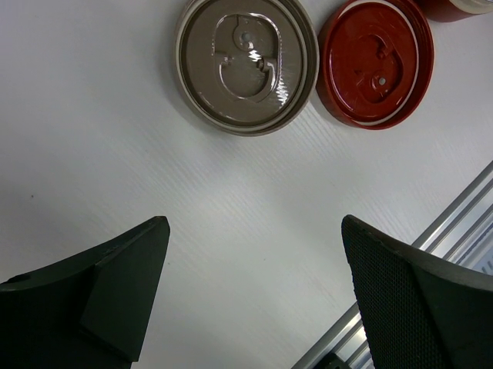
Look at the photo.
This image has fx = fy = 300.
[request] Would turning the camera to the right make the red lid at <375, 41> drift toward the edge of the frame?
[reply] no
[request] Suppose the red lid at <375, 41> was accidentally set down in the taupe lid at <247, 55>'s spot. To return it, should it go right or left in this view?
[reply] right
